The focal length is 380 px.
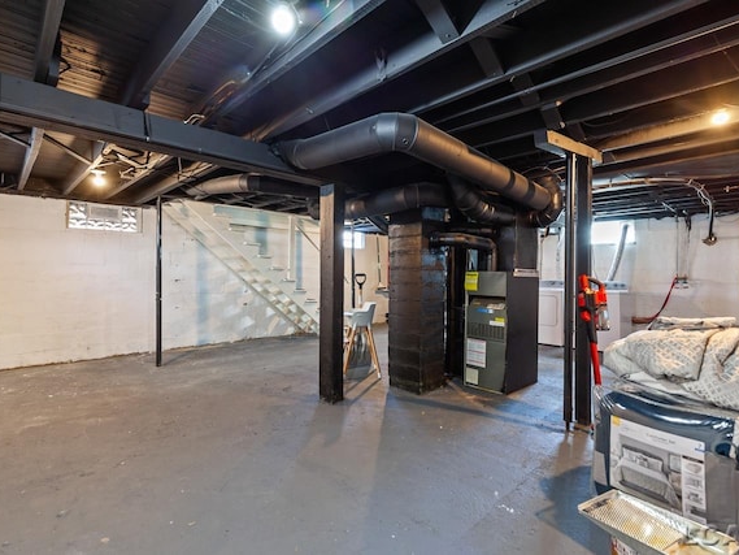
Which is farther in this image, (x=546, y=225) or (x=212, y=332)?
(x=212, y=332)

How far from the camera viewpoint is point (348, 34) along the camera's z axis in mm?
1940

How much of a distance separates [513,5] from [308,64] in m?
1.16

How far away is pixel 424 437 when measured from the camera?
2.75m

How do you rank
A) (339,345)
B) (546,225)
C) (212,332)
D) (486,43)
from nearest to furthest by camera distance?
(486,43)
(339,345)
(546,225)
(212,332)

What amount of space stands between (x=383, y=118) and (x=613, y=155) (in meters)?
2.43

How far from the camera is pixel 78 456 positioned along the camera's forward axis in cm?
237

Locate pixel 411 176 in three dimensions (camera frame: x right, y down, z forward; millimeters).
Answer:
(428, -1057, 3976)

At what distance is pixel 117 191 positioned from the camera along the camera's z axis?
4.82 metres

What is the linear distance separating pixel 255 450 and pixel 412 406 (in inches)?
56.9

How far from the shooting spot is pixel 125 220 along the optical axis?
5.26 metres

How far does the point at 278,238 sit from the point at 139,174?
3.01 m

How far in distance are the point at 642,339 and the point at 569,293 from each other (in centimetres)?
120

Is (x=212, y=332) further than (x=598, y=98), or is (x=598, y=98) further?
(x=212, y=332)

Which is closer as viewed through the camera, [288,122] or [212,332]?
[288,122]

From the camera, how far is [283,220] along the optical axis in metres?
6.80

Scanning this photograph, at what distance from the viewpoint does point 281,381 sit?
13.3ft

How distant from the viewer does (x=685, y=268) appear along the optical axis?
723 cm

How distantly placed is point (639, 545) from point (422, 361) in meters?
2.52

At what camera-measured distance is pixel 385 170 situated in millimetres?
3806

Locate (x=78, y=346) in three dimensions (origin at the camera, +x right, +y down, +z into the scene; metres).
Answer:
(-3.83, 0.91, 4.86)

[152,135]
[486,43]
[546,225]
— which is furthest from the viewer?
[546,225]

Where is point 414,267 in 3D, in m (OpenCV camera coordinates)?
(0.45, -0.10, 3.79)
